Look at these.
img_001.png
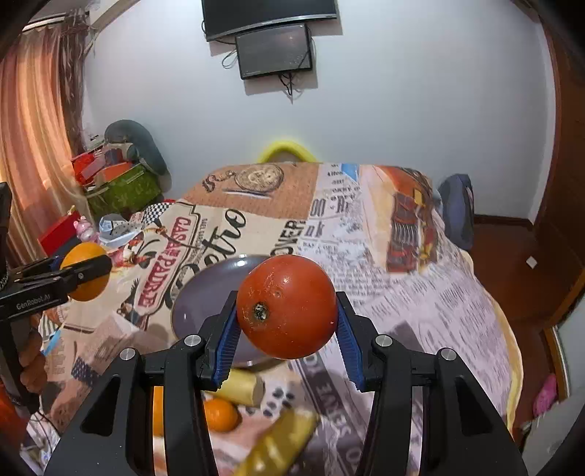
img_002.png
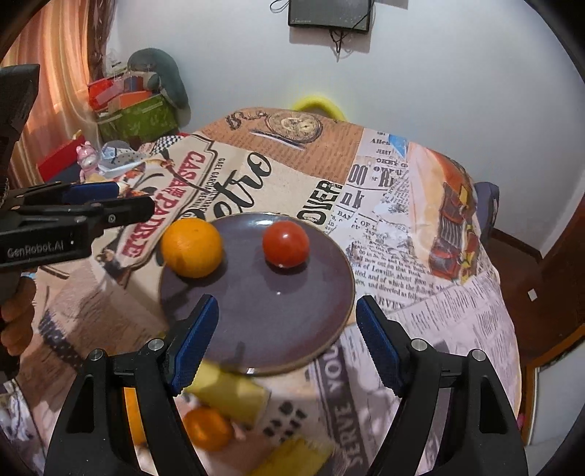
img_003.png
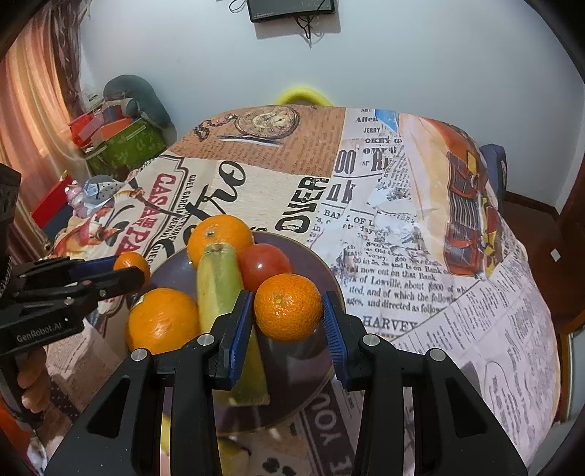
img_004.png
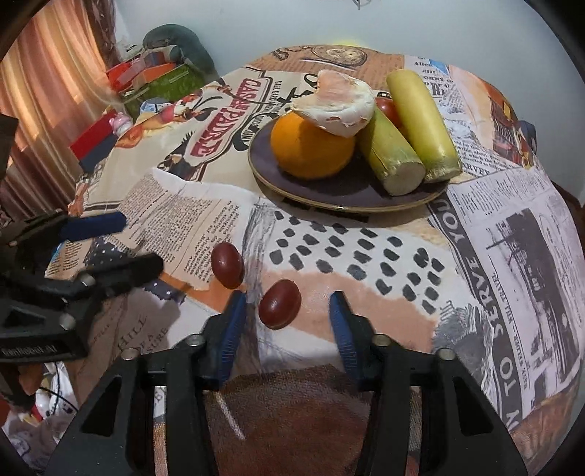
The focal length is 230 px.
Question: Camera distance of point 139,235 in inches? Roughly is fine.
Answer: 7 in

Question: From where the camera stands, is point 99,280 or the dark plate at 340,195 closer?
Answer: Point 99,280

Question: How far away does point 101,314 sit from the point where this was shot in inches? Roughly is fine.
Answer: 5 in

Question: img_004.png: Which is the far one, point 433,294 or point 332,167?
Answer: Point 332,167

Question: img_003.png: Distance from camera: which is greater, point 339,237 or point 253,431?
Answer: Point 339,237

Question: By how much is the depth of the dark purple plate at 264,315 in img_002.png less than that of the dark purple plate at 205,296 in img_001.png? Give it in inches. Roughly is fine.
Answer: 4 in

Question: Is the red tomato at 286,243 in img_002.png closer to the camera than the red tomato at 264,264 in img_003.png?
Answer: No

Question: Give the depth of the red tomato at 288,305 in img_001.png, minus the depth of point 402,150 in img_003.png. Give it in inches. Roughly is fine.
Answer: -8 in

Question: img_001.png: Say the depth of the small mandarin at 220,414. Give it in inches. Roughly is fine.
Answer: 6 in

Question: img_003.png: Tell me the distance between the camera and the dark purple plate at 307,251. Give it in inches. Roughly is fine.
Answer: 8 in

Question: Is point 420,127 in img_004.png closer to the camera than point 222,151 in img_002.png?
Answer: Yes

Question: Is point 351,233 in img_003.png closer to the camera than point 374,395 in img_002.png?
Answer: No

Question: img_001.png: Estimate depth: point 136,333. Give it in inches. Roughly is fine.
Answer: 10 in

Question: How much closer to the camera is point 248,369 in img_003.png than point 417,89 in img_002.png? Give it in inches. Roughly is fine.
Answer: 27 in

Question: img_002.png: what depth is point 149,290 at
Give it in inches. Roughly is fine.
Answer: 8 in

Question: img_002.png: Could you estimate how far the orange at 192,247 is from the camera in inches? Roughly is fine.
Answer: 8 in

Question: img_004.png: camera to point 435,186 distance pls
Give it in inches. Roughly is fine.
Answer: 6 in

